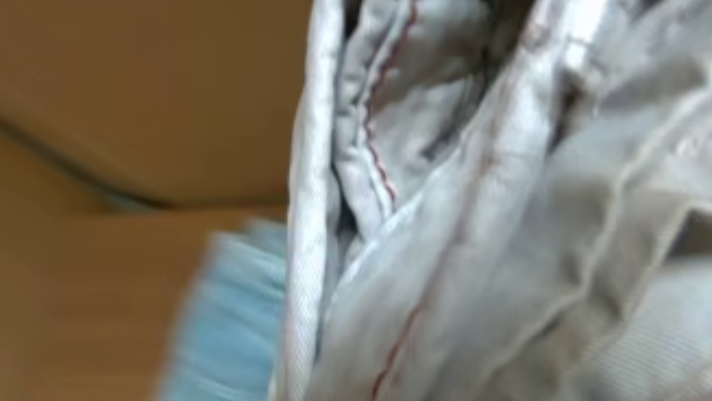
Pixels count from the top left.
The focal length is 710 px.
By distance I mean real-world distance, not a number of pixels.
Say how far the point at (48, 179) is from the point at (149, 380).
8.7 in

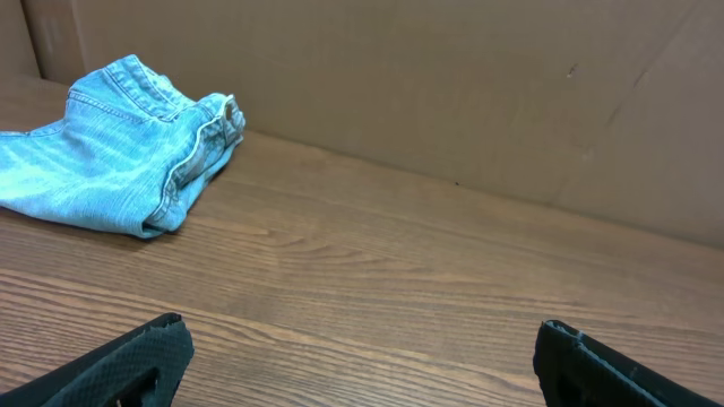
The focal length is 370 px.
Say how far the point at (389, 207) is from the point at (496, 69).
9.9 in

